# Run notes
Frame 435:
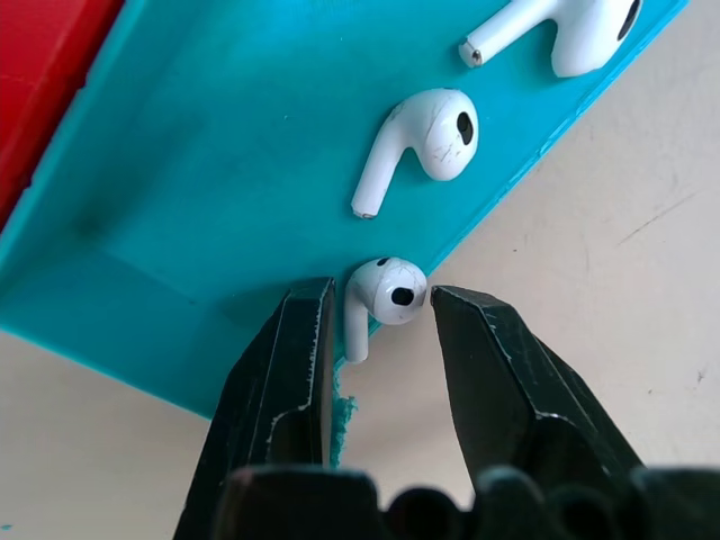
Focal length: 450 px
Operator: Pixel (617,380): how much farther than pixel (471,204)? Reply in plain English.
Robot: 0.034 metres behind.
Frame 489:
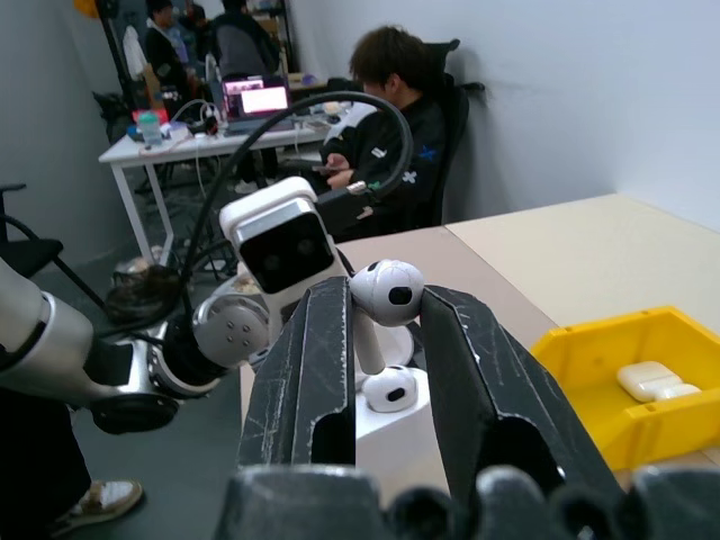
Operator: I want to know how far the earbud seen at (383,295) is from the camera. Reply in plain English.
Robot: 0.100 metres.
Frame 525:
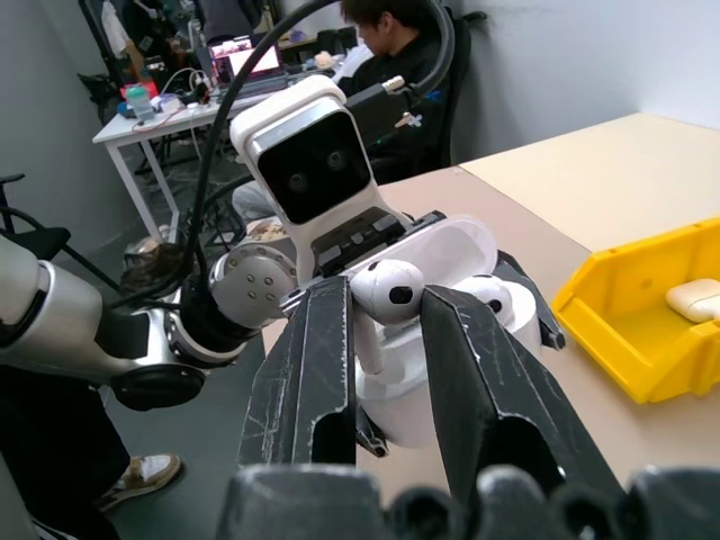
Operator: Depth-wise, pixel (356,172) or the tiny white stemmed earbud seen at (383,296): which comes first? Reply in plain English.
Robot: The tiny white stemmed earbud seen at (383,296), by the look of it.
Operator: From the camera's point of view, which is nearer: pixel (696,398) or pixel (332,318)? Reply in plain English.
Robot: Pixel (332,318), it seems.
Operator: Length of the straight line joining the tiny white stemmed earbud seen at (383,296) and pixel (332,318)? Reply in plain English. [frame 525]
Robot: Approximately 0.024 metres.
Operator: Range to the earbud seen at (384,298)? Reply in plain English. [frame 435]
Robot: Roughly 0.089 metres from the viewpoint.
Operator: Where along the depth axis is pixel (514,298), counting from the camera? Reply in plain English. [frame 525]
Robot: It's 0.138 metres away.
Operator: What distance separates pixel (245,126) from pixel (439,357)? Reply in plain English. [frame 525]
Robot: My estimate is 0.121 metres.
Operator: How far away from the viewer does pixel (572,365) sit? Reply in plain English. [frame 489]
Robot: Looks like 0.412 metres.
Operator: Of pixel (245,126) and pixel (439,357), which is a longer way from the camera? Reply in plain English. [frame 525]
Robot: Pixel (245,126) is the farther one.
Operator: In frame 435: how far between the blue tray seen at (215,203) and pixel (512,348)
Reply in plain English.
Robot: It's about 0.062 metres.
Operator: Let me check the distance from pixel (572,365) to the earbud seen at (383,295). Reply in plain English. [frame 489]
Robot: Around 0.380 metres.
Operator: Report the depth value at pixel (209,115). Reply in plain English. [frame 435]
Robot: It's 0.081 metres away.
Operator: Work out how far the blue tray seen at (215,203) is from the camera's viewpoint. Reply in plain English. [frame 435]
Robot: It's about 0.089 metres away.
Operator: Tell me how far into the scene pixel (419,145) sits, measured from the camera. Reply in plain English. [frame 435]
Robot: The depth is 0.082 metres.
